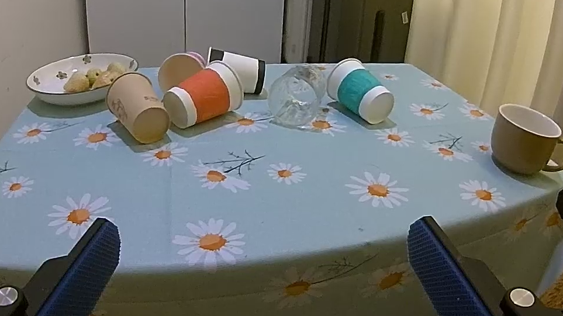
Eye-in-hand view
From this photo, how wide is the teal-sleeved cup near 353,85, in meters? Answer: About 0.062 m across.
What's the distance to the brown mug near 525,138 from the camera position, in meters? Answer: Approximately 0.370 m.
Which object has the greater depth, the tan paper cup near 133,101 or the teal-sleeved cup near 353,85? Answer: My answer is the teal-sleeved cup.
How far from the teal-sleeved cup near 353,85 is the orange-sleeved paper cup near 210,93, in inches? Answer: approx 8.2 in
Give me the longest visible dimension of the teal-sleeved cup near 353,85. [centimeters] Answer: Maybe 11.0 cm.
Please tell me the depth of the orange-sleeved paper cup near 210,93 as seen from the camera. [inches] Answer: Its depth is about 18.5 in.
